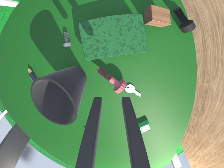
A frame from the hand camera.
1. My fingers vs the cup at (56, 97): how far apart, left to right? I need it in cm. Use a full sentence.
I need to move sideways to line up with the cup at (56, 97), and the move is 10 centimeters left.
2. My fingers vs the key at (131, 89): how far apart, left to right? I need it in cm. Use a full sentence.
I need to move sideways to line up with the key at (131, 89), and the move is 4 centimeters right.
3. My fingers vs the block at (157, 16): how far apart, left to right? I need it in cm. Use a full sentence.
I need to move sideways to line up with the block at (157, 16), and the move is 7 centimeters right.
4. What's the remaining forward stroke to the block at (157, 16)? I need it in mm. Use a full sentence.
Ignoring sideways offset, the block at (157, 16) is ahead of the fingertips along the gripper's axis by 52 millimeters.
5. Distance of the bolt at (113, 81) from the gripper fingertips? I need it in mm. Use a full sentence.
Right now, the bolt at (113, 81) is 70 millimeters from the gripper tips.
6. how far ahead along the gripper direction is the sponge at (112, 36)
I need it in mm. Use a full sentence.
Looking down the gripper's axis, the fingertips are behind the sponge at (112, 36) by 54 millimeters.
